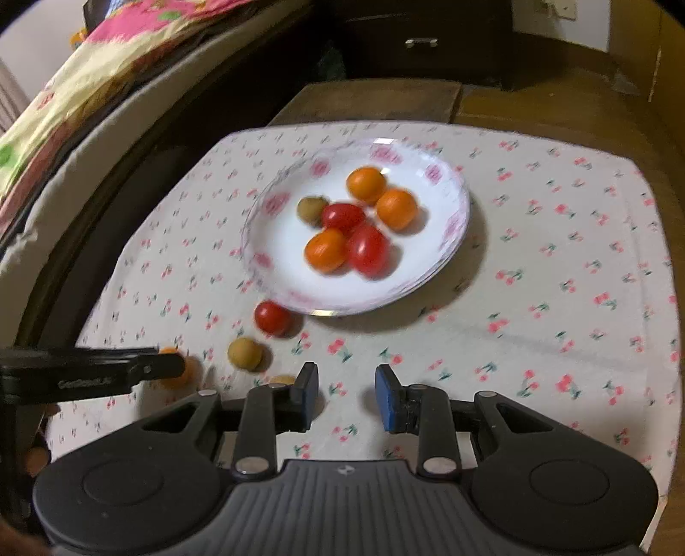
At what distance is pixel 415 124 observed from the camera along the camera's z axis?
323mm

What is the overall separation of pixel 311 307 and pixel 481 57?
3.178 ft

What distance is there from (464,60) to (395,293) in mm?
945

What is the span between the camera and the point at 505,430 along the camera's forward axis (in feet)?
0.216

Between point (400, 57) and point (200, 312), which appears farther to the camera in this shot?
point (400, 57)

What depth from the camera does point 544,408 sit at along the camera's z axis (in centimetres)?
16.5

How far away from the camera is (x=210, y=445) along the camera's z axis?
0.072 metres

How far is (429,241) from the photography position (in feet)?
0.770

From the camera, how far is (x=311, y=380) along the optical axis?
121 mm

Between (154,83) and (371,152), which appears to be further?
(154,83)

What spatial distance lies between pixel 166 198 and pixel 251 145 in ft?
0.476

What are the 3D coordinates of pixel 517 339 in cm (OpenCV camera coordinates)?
(11.6, 2.8, 19.2)

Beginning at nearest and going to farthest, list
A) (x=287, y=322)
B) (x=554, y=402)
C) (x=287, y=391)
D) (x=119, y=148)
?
(x=287, y=391) → (x=554, y=402) → (x=287, y=322) → (x=119, y=148)

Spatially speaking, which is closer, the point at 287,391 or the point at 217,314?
the point at 287,391

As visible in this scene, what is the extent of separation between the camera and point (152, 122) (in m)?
0.379

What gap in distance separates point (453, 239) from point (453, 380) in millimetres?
93

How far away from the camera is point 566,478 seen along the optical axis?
0.045 metres

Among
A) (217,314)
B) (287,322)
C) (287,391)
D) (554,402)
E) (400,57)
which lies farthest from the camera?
(400,57)

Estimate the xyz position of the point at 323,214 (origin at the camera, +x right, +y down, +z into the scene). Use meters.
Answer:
(-0.018, -0.068, 0.256)

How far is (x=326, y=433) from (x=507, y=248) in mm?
191

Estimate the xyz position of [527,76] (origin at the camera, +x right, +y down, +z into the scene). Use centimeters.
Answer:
(63.3, -76.6, 77.3)

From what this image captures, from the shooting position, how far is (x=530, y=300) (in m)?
0.201

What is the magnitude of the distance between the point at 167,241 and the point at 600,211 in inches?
18.28
